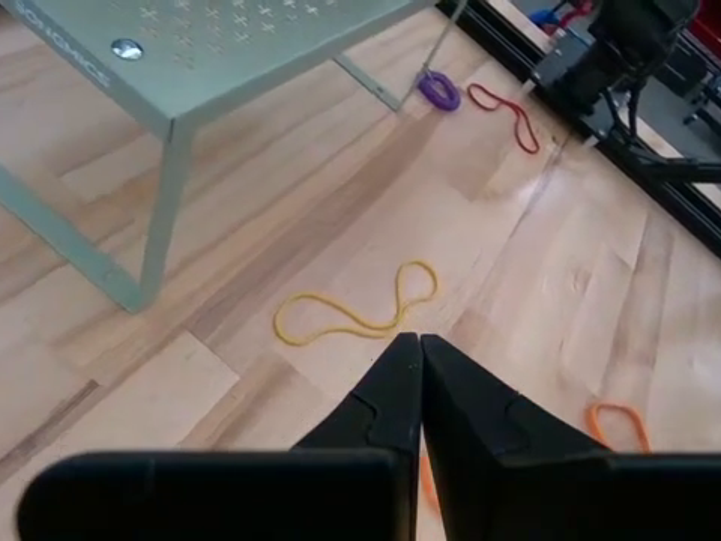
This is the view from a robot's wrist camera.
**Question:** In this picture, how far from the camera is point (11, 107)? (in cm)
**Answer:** Approximately 30.6 centimetres.

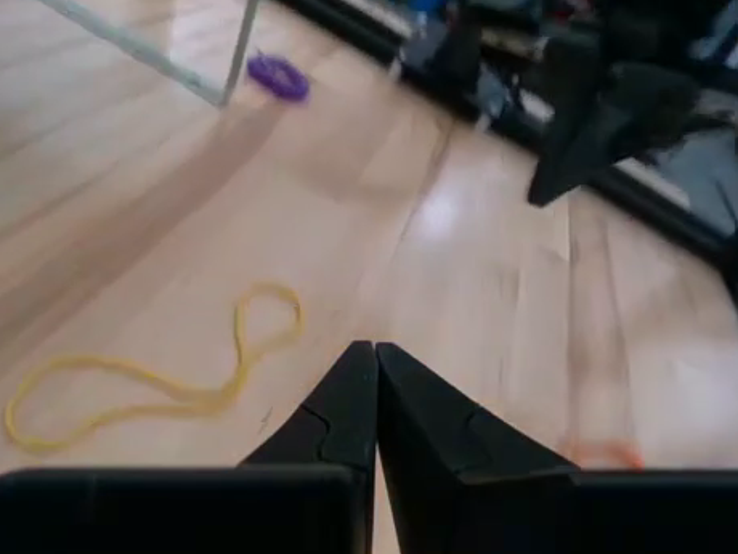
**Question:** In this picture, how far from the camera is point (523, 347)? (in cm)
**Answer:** Approximately 33.8 centimetres.

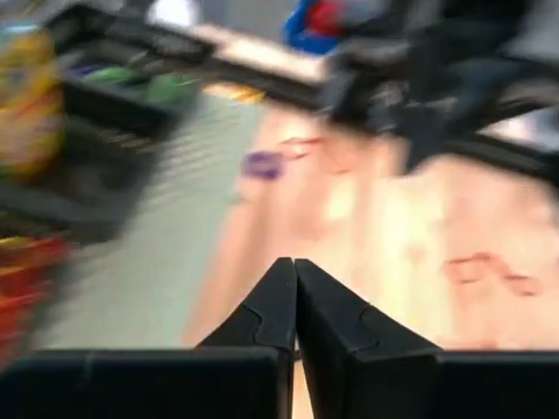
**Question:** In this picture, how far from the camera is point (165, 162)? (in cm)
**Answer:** Approximately 31.4 centimetres.

